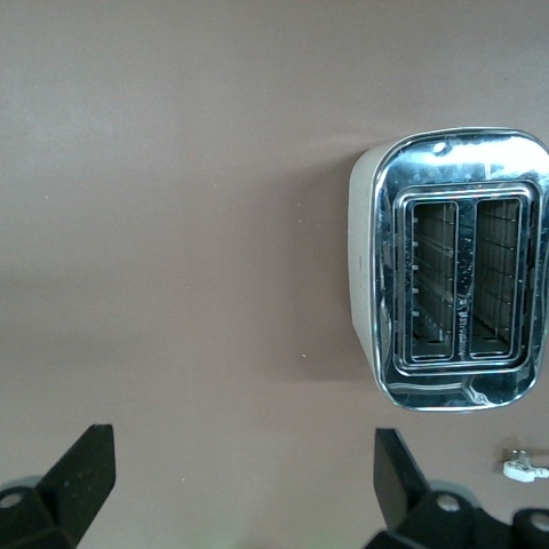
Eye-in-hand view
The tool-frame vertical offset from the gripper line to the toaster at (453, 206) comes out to 9.4 centimeters up.
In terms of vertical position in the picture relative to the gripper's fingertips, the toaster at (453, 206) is further up.
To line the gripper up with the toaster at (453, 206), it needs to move 16.0 centimeters to the right.
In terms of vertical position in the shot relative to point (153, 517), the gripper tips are further up.
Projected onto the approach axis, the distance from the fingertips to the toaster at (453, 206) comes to 21.5 centimeters.
